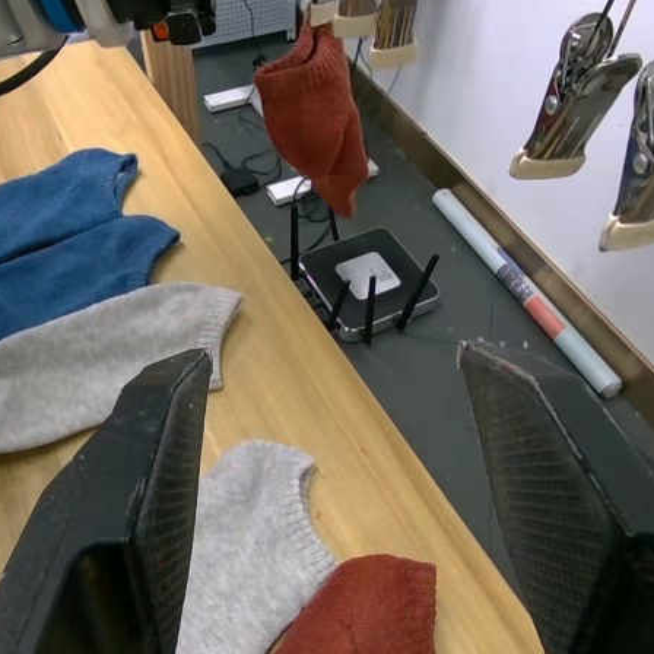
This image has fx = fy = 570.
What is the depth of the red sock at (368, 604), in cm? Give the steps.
Physical size ≈ 5.8 cm
Edge pixels: (308, 604), (434, 604)
Apparent size = 434 - 308 = 126 px
Depth = focal length * physical size / apparent size = 570 * 5.8 / 126 = 26.2 cm
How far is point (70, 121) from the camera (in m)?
0.553
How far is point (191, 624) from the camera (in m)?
0.264
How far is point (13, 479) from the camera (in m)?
0.319
